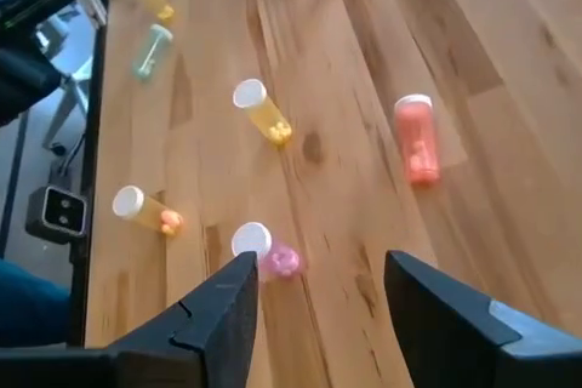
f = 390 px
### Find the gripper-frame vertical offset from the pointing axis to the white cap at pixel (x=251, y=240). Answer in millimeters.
63 millimeters down.

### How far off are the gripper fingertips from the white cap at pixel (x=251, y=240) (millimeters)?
About 158 millimeters.

